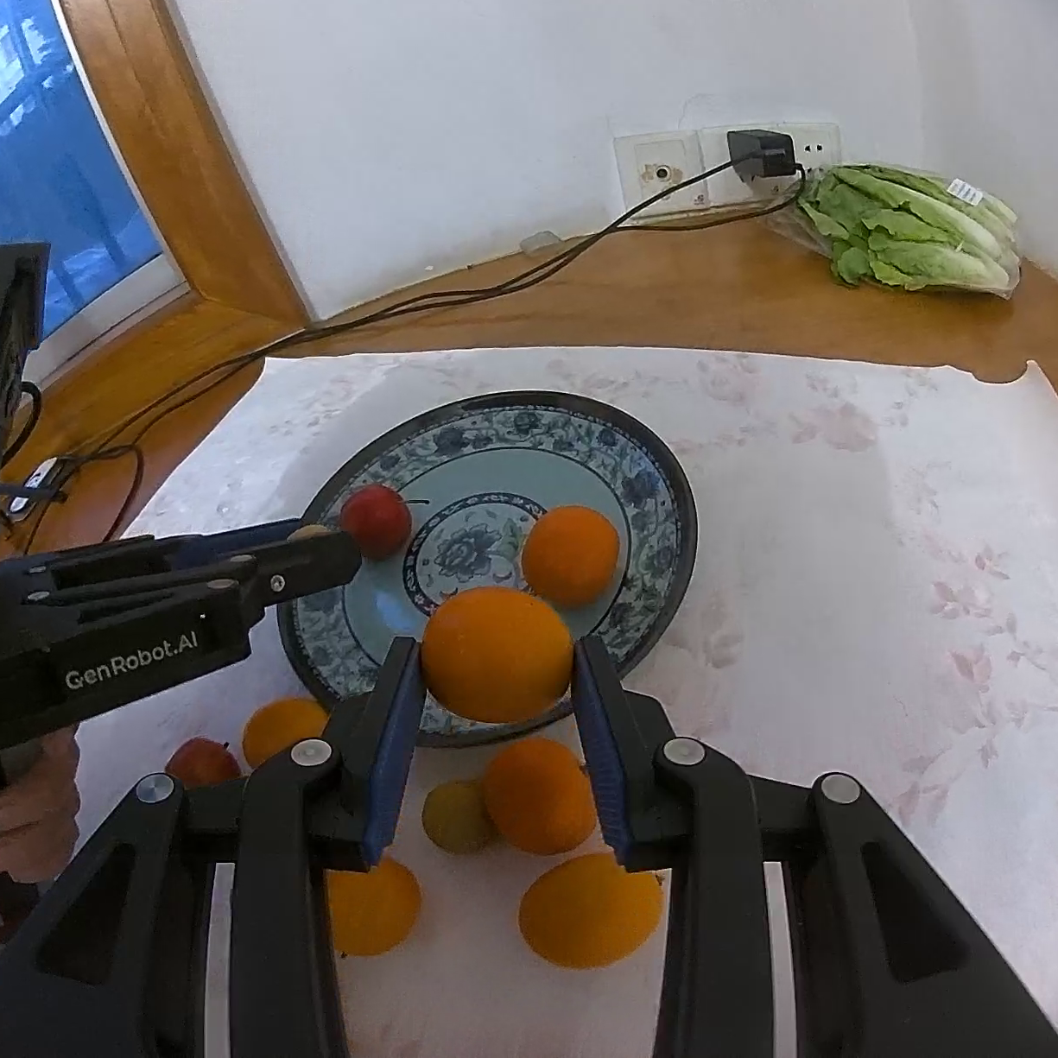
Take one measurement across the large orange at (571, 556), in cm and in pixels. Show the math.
Real size ≈ 3.2 cm
Endpoints: (528, 536), (612, 575)
Apparent size = √((612 − 528)² + (575 − 536)²) = 93 px
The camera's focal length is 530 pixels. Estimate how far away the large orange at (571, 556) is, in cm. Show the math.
Depth = focal length × real size / apparent size = 530 × 3.2 / 93 = 18.2 cm
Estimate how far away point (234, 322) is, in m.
0.461
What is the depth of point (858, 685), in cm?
14.3
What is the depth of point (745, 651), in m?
0.166
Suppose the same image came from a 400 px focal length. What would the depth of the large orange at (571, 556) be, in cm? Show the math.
Depth = focal length × real size / apparent size = 400 × 3.2 / 93 = 13.8 cm
